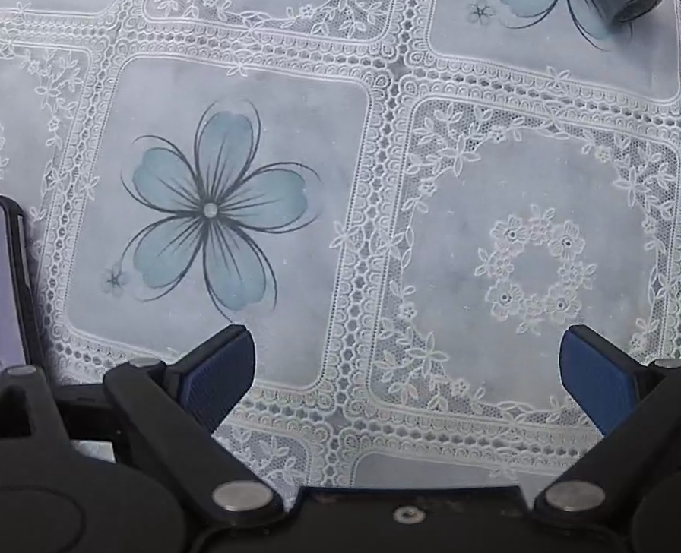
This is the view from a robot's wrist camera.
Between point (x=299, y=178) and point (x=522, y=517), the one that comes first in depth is point (x=522, y=517).
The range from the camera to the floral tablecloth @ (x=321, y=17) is twenty-one centimetres.
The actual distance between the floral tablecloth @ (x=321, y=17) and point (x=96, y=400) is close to seventeen centimetres.
